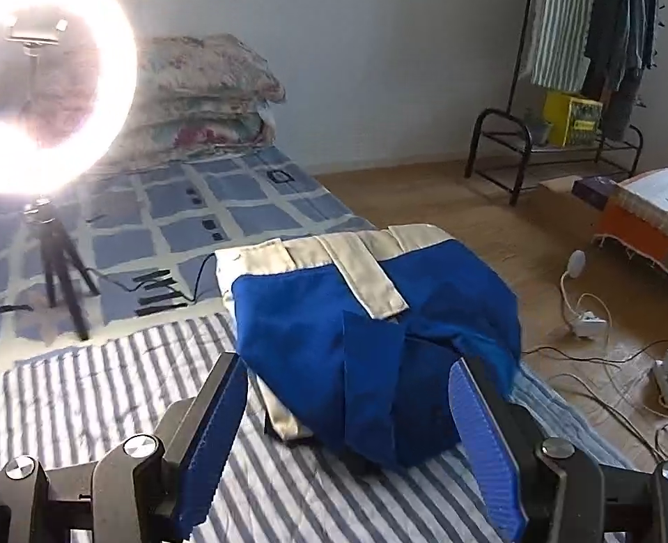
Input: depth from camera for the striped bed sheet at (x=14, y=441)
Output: approx. 362 mm
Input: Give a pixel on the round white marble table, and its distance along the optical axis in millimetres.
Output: The camera can't see the round white marble table from here.
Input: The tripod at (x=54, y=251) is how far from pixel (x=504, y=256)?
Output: approx. 1358 mm
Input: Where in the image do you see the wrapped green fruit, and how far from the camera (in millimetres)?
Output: I can't see the wrapped green fruit here.
